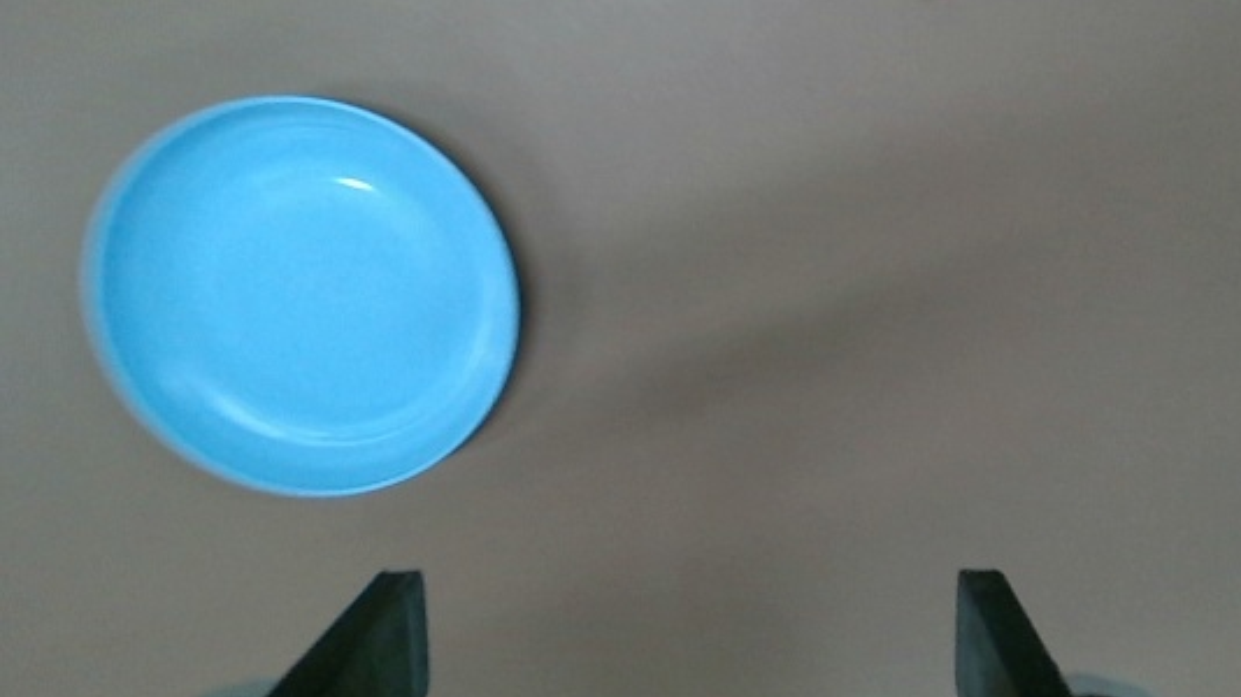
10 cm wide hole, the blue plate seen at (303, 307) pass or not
no
